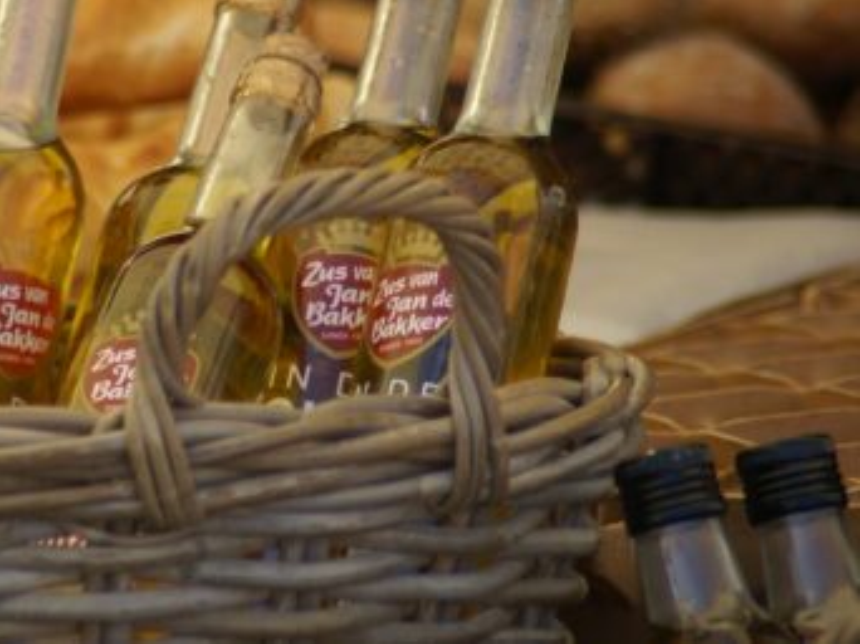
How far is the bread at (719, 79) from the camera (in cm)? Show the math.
Edge pixels: (589, 88), (822, 126)
True size ~ 9.4 cm
Apparent size = sqrt((822 - 589)**2 + (126 - 88)**2) = 236 px
Focal length ~ 15370 px
Depth = focal length * true size / apparent size = 15370 * 9.4 / 236 = 612.2 cm
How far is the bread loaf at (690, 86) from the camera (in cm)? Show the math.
Edge pixels: (587, 92), (822, 125)
True size ~ 9.4 cm
Apparent size = sqrt((822 - 587)**2 + (125 - 92)**2) = 237 px
Depth = focal length * true size / apparent size = 15370 * 9.4 / 237 = 609.6 cm
